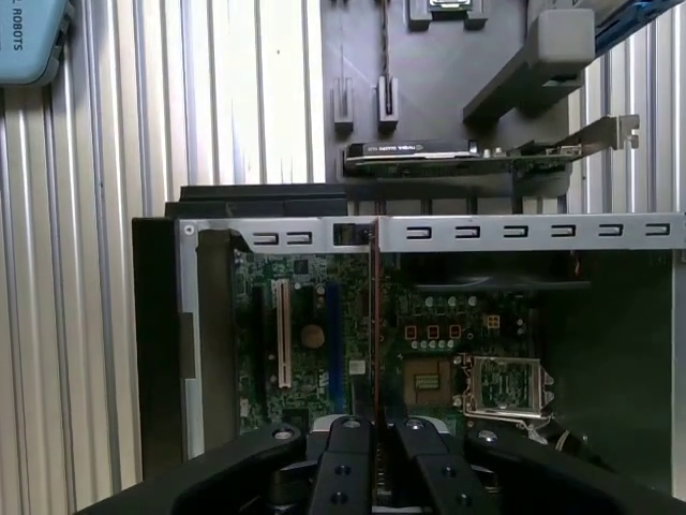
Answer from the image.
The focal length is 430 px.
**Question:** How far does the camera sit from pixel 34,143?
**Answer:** 35.4 cm

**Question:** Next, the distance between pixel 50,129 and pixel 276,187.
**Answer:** 25.9 cm

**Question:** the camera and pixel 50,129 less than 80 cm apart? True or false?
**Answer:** true

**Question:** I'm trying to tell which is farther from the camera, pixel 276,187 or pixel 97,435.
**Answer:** pixel 97,435

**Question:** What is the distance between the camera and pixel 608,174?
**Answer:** 36.3 cm

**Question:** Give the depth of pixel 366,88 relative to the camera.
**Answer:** 35.0 cm

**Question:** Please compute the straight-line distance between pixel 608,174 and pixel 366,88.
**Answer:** 22.2 cm

